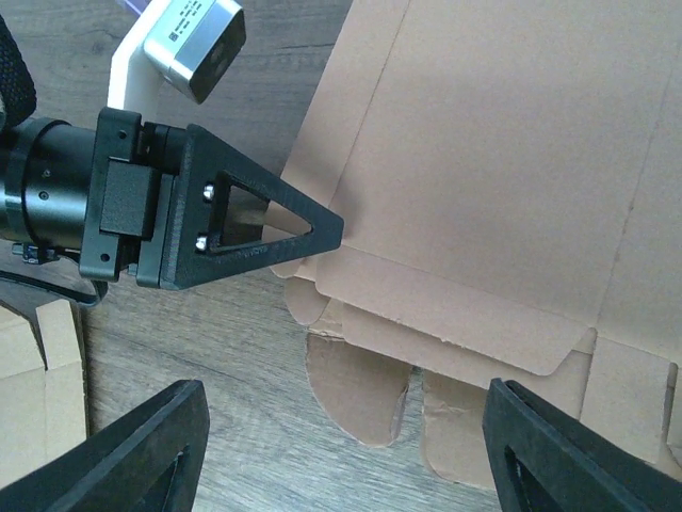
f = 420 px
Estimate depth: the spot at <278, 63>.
approx. 27.9 centimeters
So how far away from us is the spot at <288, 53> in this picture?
approx. 28.0 centimeters
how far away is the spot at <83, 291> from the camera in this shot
approx. 26.9 centimeters
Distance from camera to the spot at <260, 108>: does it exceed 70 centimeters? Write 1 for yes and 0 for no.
0
